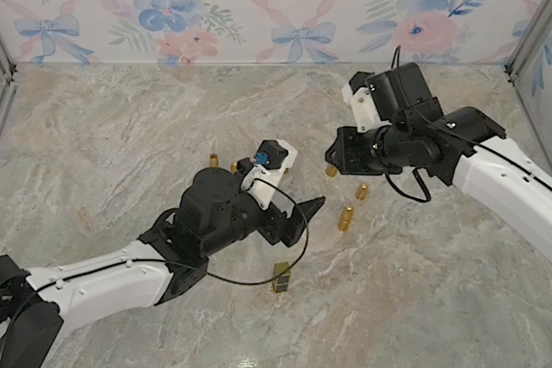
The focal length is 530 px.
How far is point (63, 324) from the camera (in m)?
0.456
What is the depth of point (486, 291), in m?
0.906
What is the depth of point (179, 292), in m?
0.644
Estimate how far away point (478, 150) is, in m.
0.556
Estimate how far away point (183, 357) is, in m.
0.836
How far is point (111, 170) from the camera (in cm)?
105.6
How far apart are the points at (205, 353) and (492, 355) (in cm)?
45.2
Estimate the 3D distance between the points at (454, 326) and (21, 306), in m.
0.696
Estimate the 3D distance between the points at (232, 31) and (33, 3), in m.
0.430
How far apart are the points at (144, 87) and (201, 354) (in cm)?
58.7
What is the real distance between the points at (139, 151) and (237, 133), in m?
0.205
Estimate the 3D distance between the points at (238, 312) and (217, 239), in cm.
25.5
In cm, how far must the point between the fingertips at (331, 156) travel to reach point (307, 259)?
21.4
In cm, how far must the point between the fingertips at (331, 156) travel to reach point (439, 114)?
22.6
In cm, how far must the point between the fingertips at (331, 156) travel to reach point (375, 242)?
22.9
